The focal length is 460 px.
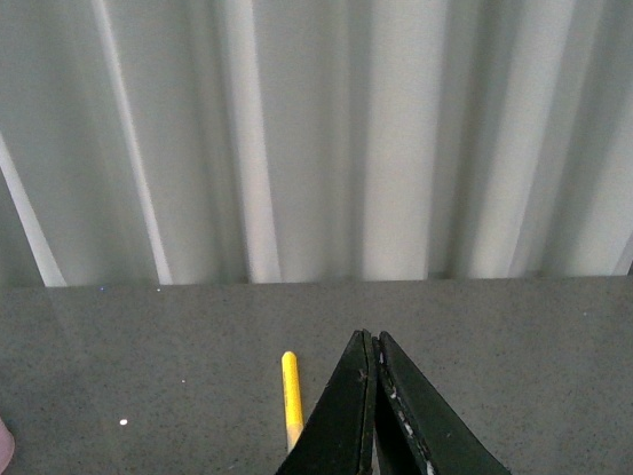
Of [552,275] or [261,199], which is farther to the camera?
[552,275]

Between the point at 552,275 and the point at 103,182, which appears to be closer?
the point at 103,182

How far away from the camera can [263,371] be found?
0.496 metres

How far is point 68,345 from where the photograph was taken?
0.542 meters

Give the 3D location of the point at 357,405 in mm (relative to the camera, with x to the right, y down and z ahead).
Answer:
(7, 28, 74)

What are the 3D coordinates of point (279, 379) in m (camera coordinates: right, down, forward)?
(-0.039, 0.152, 0.485)

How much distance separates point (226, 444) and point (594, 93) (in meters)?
0.588

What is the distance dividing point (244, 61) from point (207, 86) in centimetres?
8.1

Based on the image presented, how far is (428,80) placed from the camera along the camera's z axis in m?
0.508

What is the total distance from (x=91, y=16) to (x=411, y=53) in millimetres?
340

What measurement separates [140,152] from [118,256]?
0.216m

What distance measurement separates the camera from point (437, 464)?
6.1cm

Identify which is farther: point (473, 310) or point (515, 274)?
point (515, 274)

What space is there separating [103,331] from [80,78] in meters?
0.308

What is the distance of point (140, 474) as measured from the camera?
1.282 ft

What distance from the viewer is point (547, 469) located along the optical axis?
38.5 cm

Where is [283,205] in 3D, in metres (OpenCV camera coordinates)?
(-0.042, -0.041, 0.586)

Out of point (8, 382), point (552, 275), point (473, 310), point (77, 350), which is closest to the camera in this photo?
point (8, 382)

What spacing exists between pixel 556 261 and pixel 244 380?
50.6 cm

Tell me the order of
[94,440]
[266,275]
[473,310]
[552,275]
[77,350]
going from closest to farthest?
[94,440] → [77,350] → [473,310] → [266,275] → [552,275]

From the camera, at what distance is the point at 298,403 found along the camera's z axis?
0.444 meters

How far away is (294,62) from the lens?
507 millimetres

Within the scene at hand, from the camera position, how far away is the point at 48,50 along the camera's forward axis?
521 millimetres
